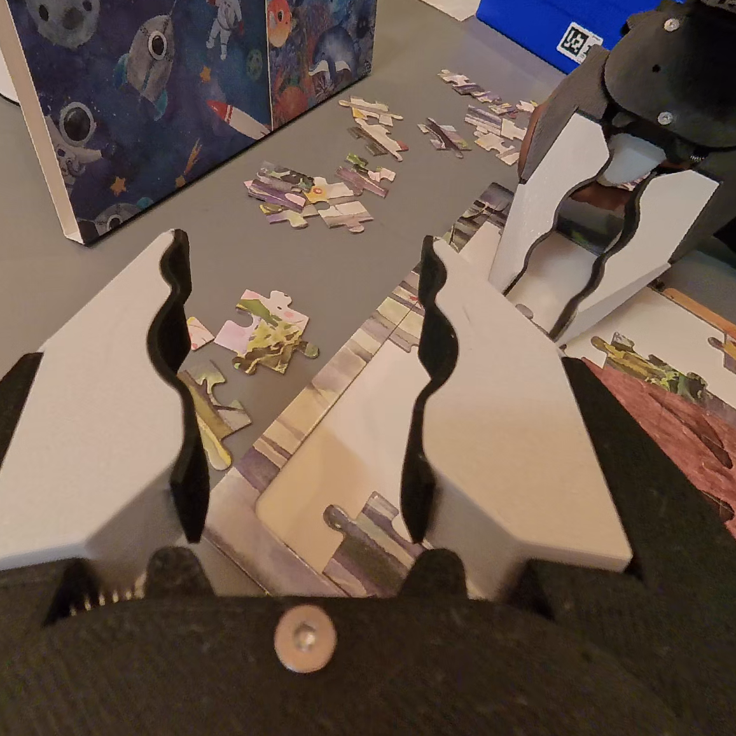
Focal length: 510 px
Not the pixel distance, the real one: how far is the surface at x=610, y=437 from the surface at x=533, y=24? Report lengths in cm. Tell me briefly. About 63.2 cm.
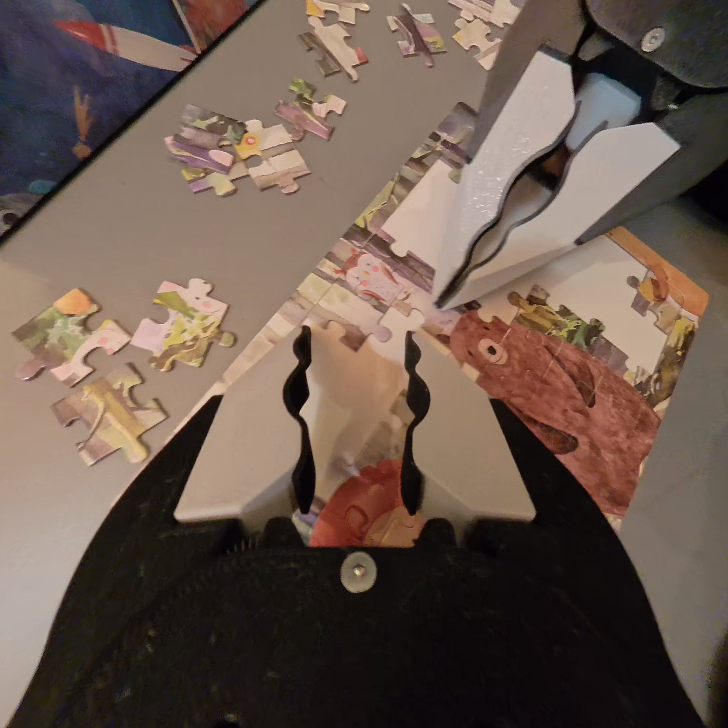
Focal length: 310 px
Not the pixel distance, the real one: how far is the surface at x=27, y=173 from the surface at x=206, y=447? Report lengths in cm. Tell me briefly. About 16.1 cm.
